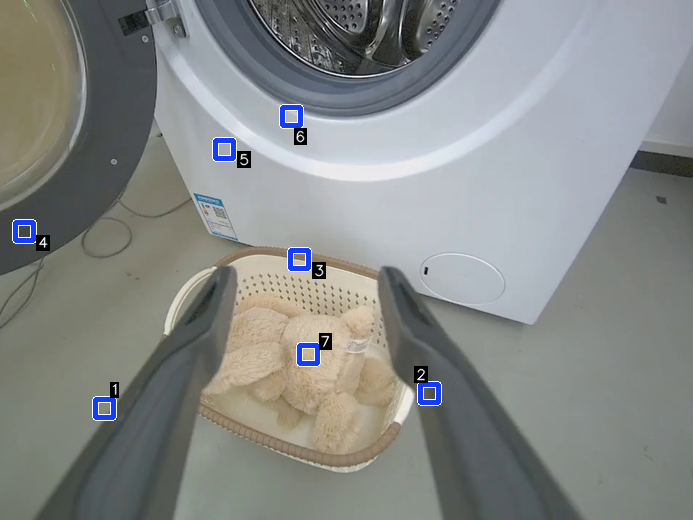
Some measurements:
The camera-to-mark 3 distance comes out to 50.4 cm.
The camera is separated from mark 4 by 35.9 cm.
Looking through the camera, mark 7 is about 43.0 cm away.
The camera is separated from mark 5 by 52.3 cm.
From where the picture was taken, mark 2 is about 7.8 cm away.
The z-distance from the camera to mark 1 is 50.9 cm.
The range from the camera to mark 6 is 46.0 cm.
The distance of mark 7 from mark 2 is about 36.8 cm.
